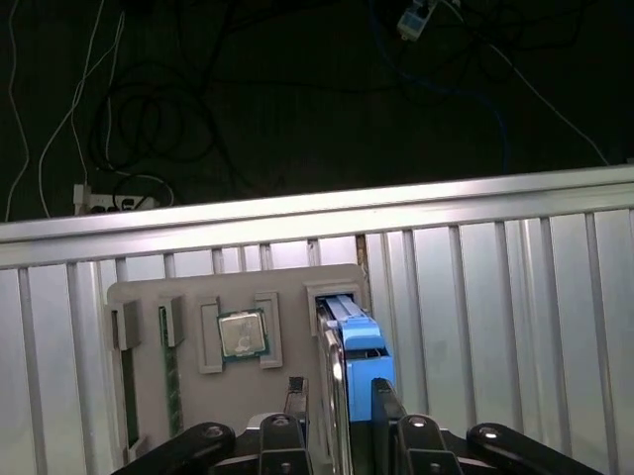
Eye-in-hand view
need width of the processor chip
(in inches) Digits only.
1.4
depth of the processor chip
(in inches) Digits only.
11.9
